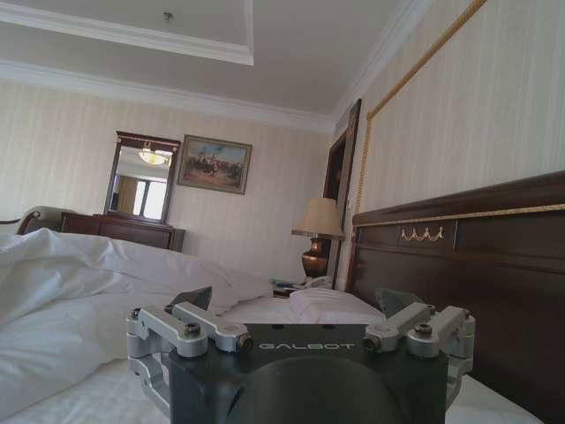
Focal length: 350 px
Question: What is the distance between point (53, 124) and point (522, 52), measured point to point, in m?
Answer: 4.47

Question: What is the distance between point (406, 217) and point (320, 279), measured point to point, in m?
Answer: 1.09

Question: What is the distance between point (160, 16) and point (335, 109), measured point to point, in m?
Answer: 2.00

Question: Is the distance from the camera to point (320, 279) greater than the distance to point (136, 117)?
Answer: No.

Question: depth from camera for point (335, 109)
[m]
Answer: 3.91

Question: At what distance from the camera does point (406, 217) appear, in m?
Answer: 1.54

Question: closest to cam between point (53, 124) and point (160, 16)?
Answer: point (160, 16)

